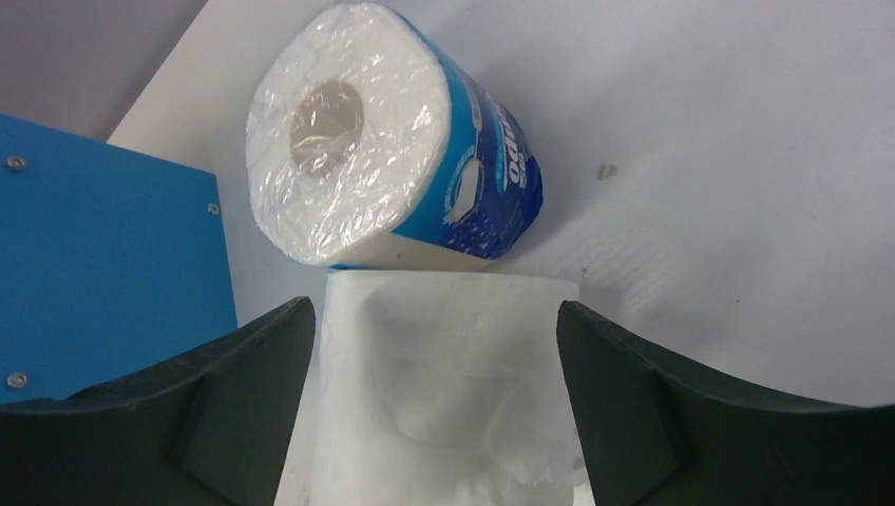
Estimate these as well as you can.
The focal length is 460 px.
The Euclidean distance from the gripper fingertips to the plain white cylindrical paper-towel roll at (445, 431) is 41 mm.
